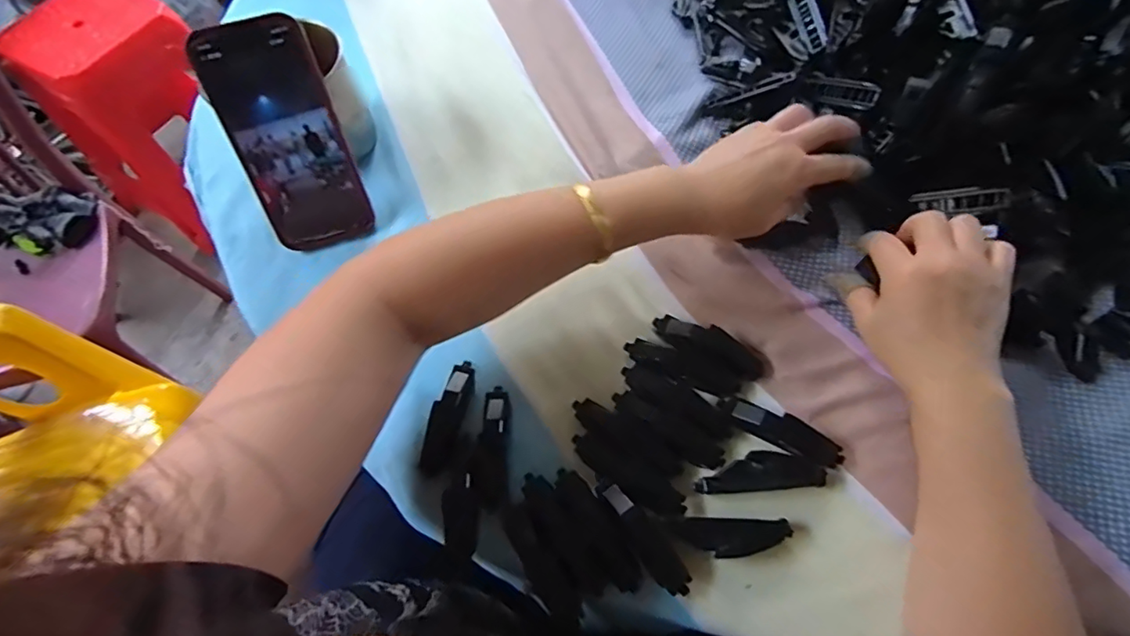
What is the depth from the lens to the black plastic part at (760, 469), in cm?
34.5
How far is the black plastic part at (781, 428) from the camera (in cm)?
35.2
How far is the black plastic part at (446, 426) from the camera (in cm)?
36.8
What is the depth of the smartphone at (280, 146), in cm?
40.7
